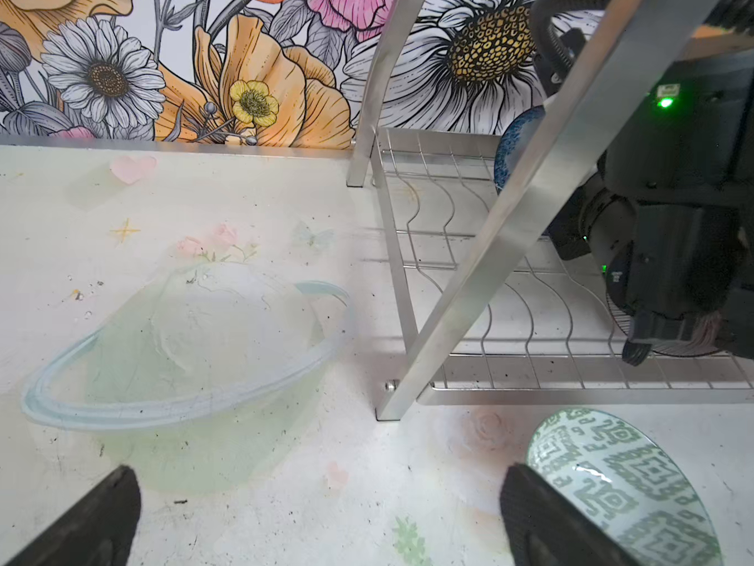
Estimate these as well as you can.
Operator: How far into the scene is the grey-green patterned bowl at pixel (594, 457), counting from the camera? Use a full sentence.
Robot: The grey-green patterned bowl at pixel (594, 457) appears at a camera distance of 11.2 inches.
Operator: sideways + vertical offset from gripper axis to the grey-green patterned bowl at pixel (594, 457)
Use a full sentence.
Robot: To line the gripper up with the grey-green patterned bowl at pixel (594, 457) in its own frame, it should move 8.2 inches to the right and 6.1 inches down.
